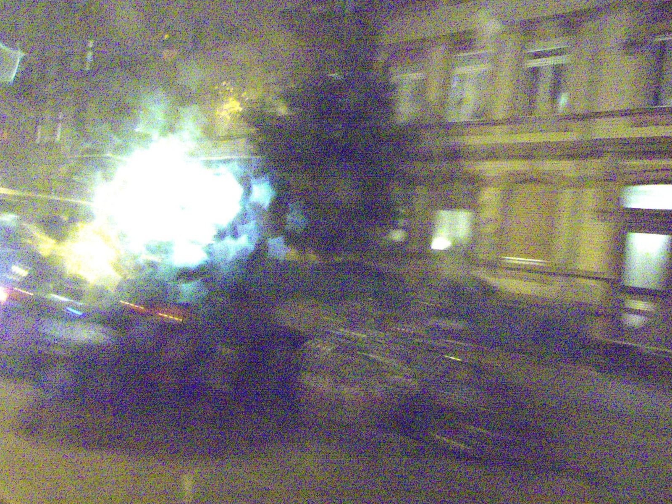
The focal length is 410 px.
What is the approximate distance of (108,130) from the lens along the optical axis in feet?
69.6

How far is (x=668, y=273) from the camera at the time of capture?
9071 mm

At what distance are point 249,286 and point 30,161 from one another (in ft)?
88.5

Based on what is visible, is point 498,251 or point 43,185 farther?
point 43,185

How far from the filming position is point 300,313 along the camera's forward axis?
916cm

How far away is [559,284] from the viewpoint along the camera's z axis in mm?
9690

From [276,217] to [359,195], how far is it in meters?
2.08

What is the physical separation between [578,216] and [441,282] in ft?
13.9

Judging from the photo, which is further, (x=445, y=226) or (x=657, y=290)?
(x=445, y=226)

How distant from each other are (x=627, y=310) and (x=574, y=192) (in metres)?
2.88

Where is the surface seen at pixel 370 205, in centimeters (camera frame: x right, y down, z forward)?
(78, -101, 940)

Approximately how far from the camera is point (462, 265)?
11209 mm

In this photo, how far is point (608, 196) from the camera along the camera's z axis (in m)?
9.46

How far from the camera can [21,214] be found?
16.5ft

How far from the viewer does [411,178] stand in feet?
40.0

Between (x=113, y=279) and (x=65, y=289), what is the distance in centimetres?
35

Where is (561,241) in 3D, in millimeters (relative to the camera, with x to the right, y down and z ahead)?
(5491, -253, 10013)

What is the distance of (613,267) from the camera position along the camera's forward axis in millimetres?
9410

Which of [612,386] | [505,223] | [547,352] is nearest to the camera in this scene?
[612,386]

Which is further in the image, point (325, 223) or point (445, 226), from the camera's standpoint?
point (445, 226)

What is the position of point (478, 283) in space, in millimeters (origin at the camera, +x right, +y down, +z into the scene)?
(3062, 648, 8834)

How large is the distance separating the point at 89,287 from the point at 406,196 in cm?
970

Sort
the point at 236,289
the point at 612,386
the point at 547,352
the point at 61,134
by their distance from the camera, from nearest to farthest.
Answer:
the point at 236,289 < the point at 612,386 < the point at 547,352 < the point at 61,134
